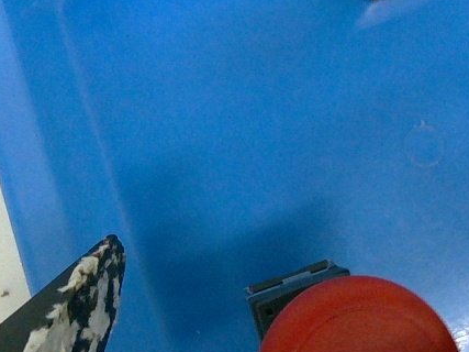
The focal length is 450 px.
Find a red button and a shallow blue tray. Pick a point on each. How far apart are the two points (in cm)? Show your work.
Red button: at (358, 347), depth ≈ 7.4 cm
Shallow blue tray: at (10, 95), depth ≈ 12.0 cm
Gap across the image ≈ 9.8 cm
Depth gap = 12.0 − 7.4 = 4.6 cm
Total distance = √(gap across the image² + depth gap²) = √(9.8² + 4.6²) = 10.8 cm
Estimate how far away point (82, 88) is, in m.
0.150
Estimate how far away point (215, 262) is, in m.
0.142
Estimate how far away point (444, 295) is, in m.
0.150
